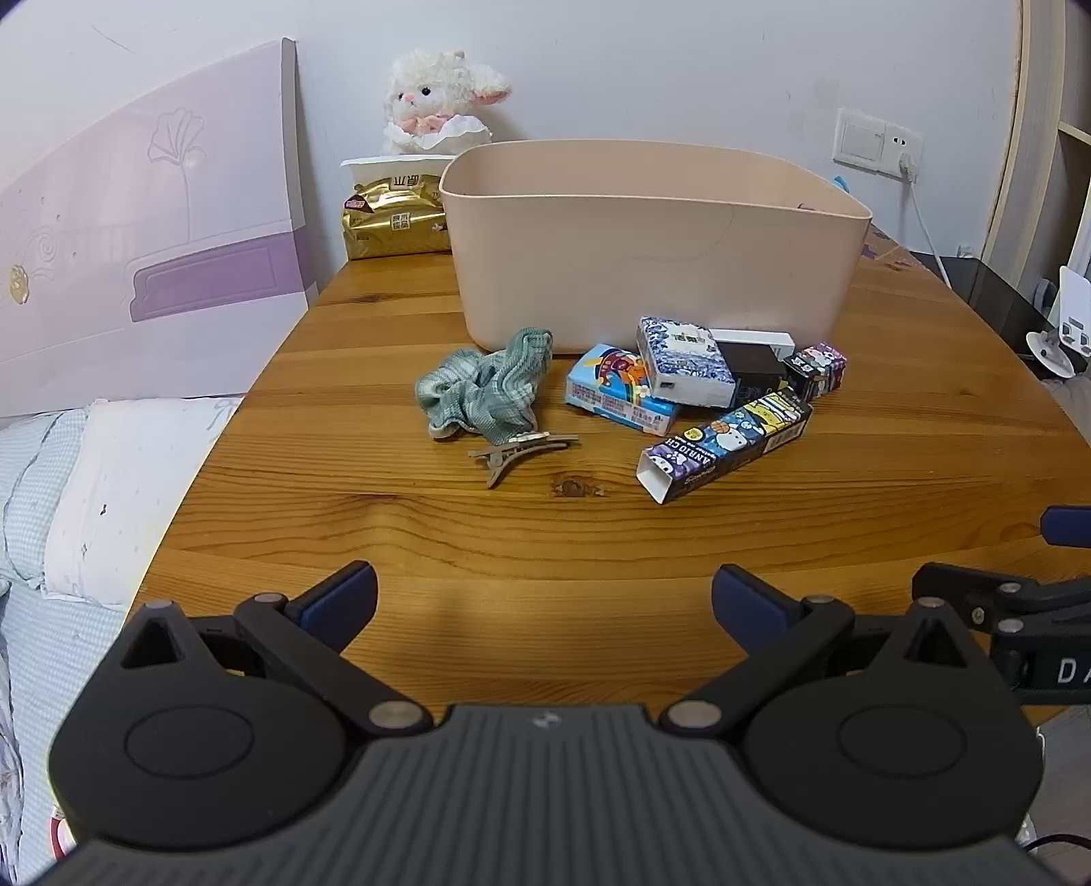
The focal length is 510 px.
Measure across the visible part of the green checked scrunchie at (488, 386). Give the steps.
True span ~ 7.3 cm
Edge pixels: (425, 415), (544, 377)
Apparent span = sqrt((544 - 425)**2 + (415 - 377)**2) = 125 px
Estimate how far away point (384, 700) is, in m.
0.06
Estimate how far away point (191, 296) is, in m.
0.64
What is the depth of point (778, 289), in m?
0.31
